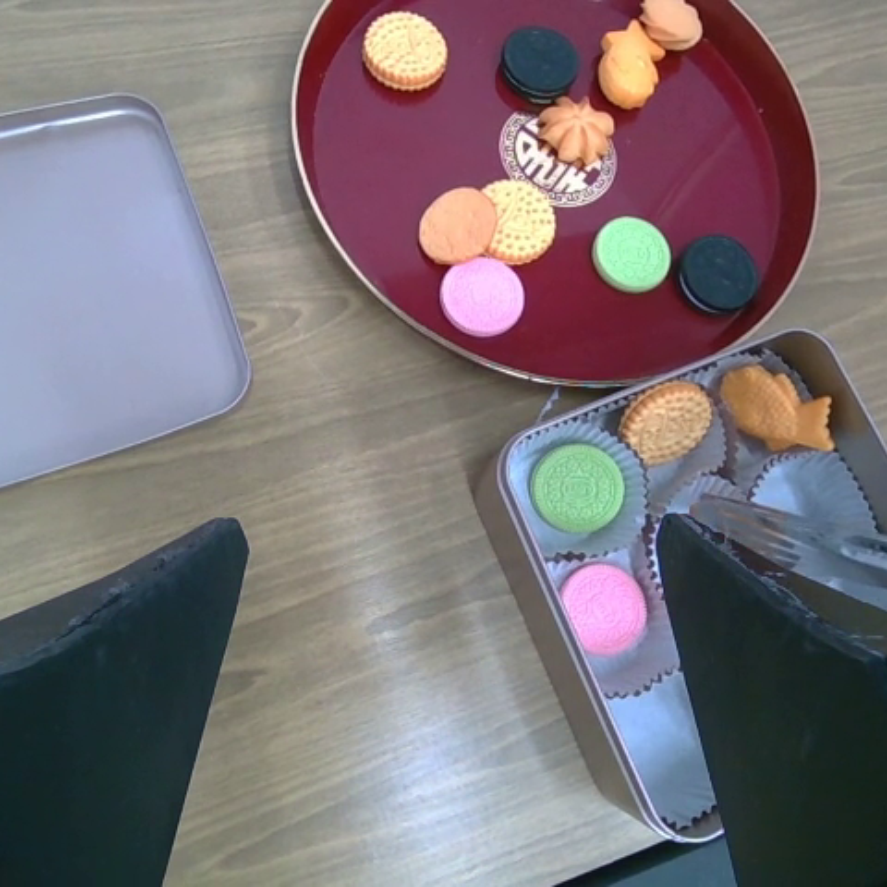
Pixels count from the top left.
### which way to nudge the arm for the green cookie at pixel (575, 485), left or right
right

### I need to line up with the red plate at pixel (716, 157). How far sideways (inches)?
right by 6.2 inches

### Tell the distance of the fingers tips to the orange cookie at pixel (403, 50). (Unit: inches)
roughly 13.7 inches

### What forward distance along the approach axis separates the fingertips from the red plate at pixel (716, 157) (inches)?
roughly 12.9 inches

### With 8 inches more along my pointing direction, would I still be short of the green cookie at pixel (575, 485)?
no

